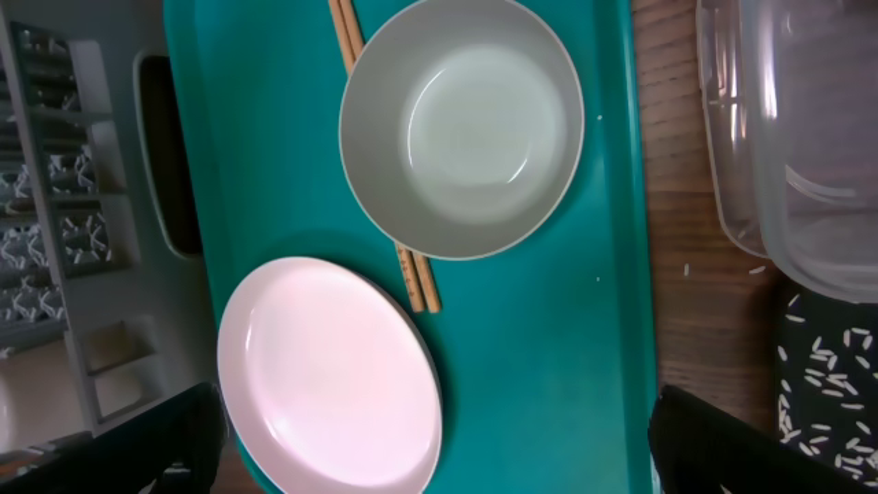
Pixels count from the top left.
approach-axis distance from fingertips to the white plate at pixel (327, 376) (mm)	178
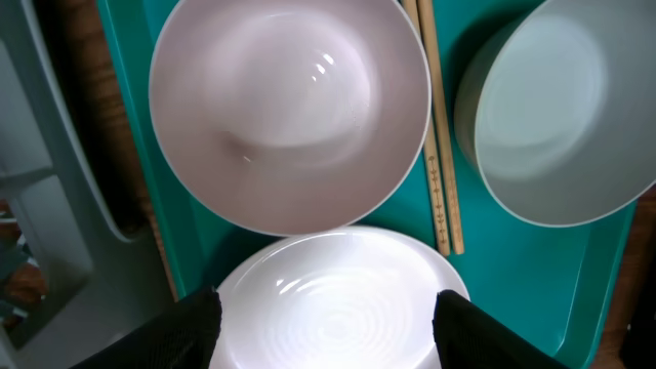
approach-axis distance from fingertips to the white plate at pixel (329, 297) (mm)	105
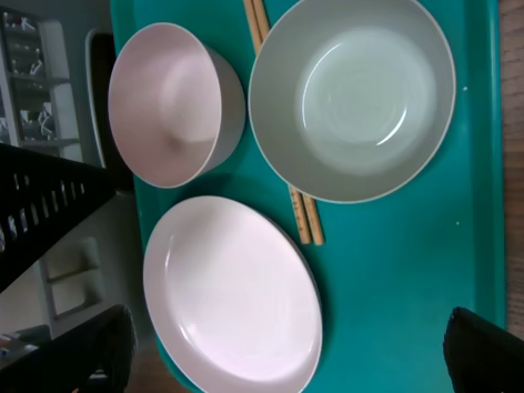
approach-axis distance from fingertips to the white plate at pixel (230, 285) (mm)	185
